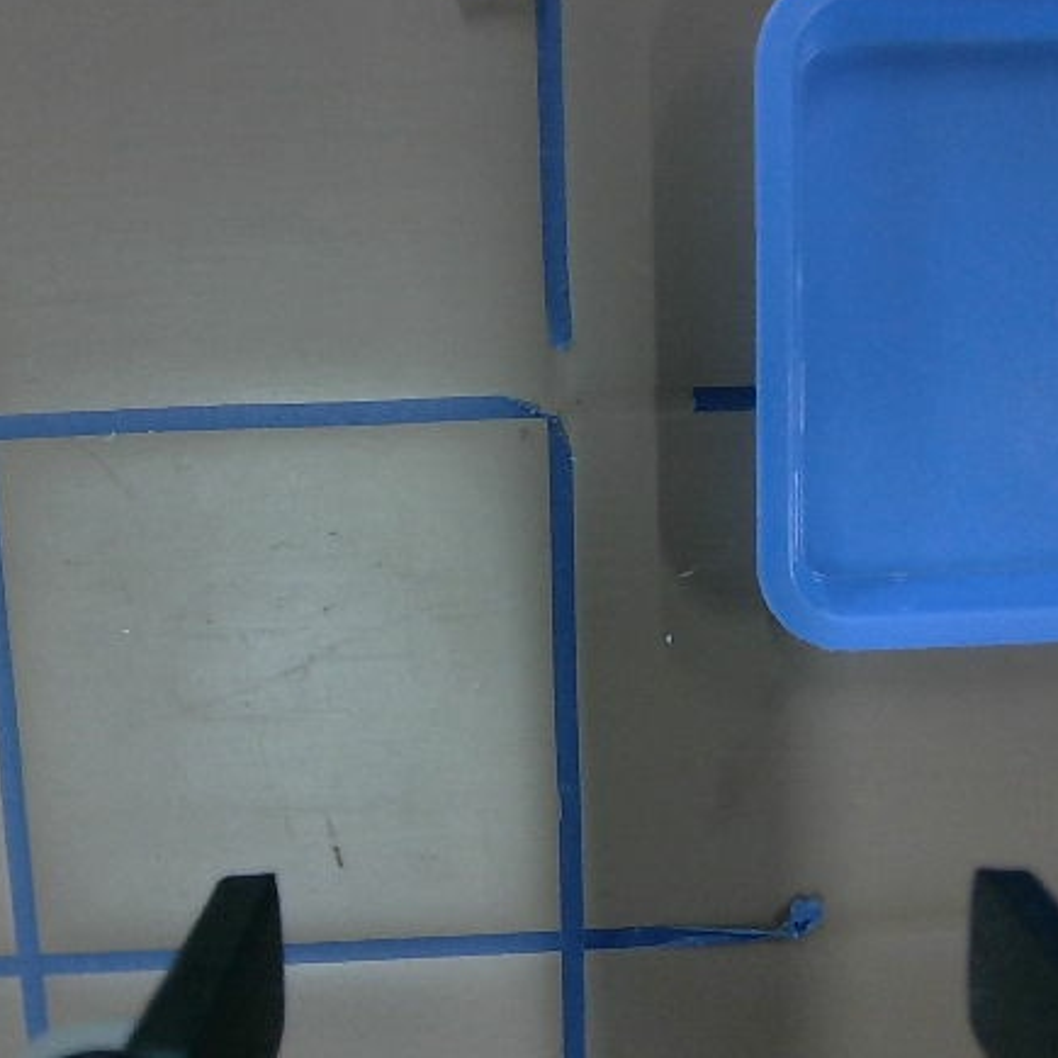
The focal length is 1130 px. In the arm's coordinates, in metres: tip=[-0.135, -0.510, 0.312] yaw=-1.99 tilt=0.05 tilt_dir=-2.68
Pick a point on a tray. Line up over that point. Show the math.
Tray: pixel (1037, 164)
Spot straight below the gripper: (544, 512)
Gap right in the picture ≈ 0.203 m
Gap up in the picture ≈ 0.141 m
Picture right, in the arm's axes = (cos(yaw), sin(yaw)) = (cos(-1.99), sin(-1.99)) = (-0.407, -0.913)
Picture up, in the arm's axes = (-sin(yaw), cos(yaw)) = (0.913, -0.407)
Move = gap right * picture right + gap up * picture up = 0.203 * (-0.407, -0.913) + 0.141 * (0.913, -0.407) = (0.046, -0.243) m
Goal = tip + move = (-0.135, -0.510) + (0.046, -0.243) = (-0.089, -0.753) m
Distance to move = sqrt(0.046^2 + (-0.243)^2) = 0.247 m
Lined up to begin with (within 0.02 m)? 0.247 >= 0.02, so no
